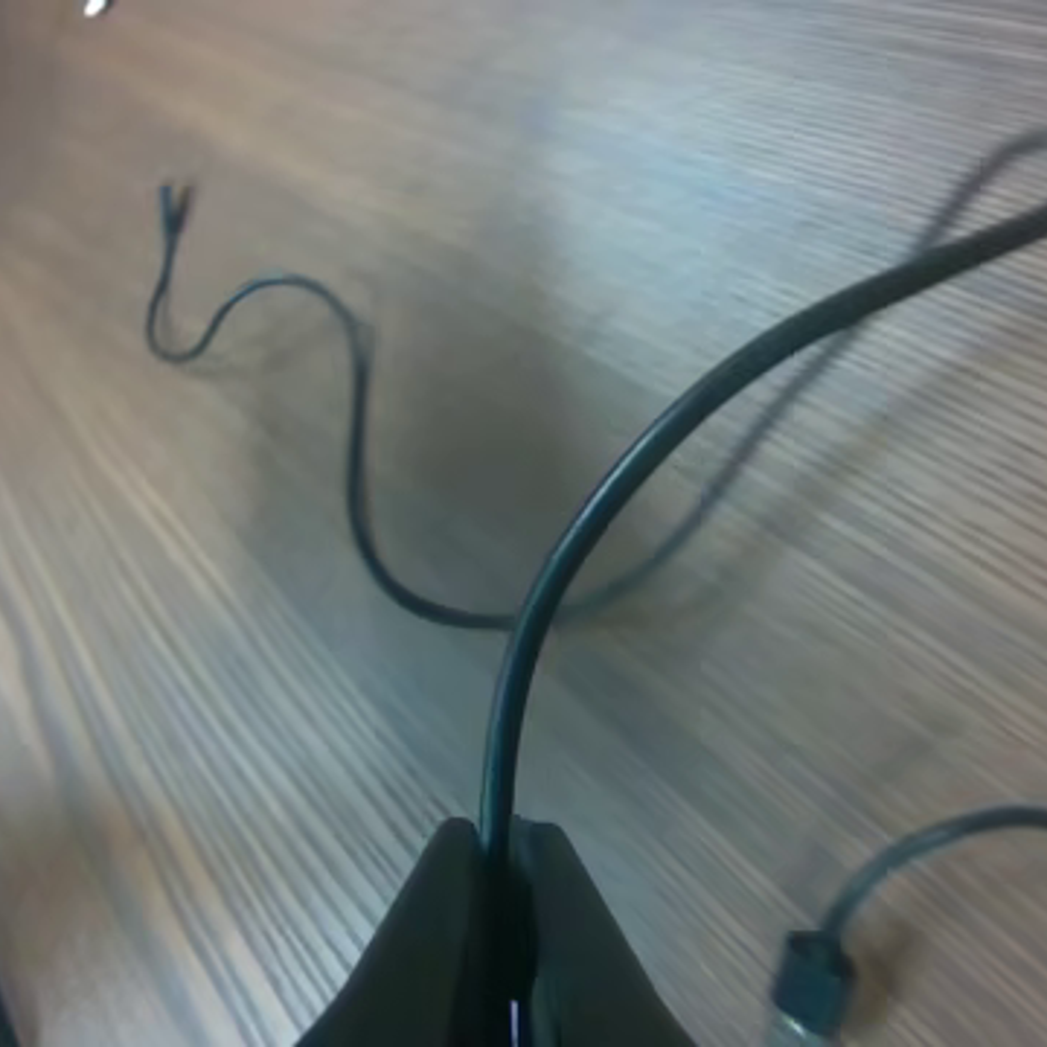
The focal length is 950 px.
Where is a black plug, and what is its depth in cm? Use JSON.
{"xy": [815, 984], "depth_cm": 19.6}
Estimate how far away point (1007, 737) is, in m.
0.187
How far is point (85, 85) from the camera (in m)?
0.513
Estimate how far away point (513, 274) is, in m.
0.291
